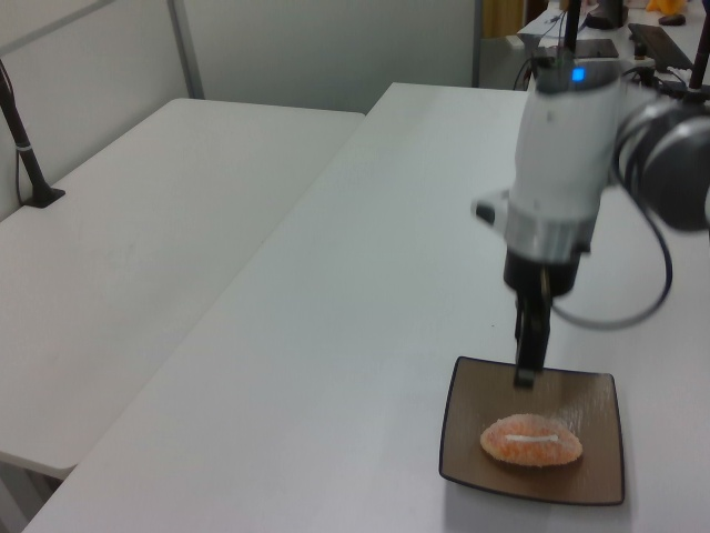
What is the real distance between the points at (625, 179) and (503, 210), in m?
0.118
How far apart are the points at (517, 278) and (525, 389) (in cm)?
13.2
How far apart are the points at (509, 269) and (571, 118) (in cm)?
18.2
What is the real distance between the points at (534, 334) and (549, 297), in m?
0.043
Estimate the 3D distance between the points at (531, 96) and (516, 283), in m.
0.196
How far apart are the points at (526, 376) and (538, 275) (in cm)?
12.3
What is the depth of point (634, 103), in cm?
62.5
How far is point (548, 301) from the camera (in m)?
0.700
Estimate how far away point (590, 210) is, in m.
0.644
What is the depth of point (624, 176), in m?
0.633
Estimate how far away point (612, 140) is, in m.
0.613
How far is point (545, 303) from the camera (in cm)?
70.2
